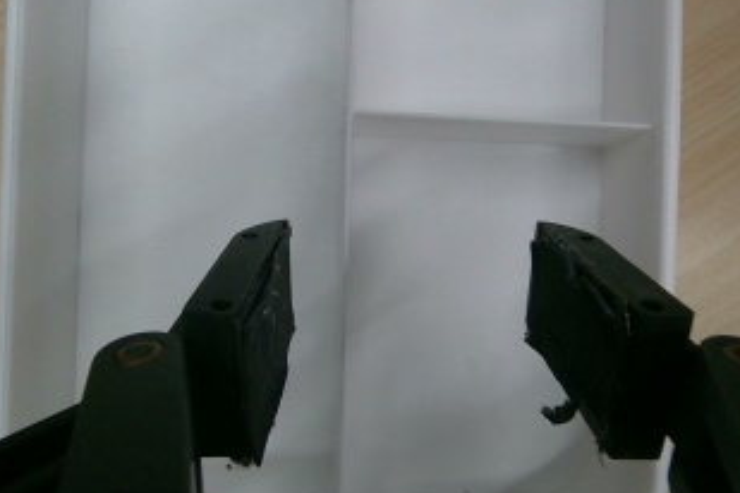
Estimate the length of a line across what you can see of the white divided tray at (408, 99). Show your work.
True size ≈ 15.9 cm
Opposite edges: (2, 226), (675, 240)
Apparent size = √((675 - 2)² + (240 - 226)²) = 673 px
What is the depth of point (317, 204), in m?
0.147
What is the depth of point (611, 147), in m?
0.148
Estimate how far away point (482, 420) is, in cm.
14.8
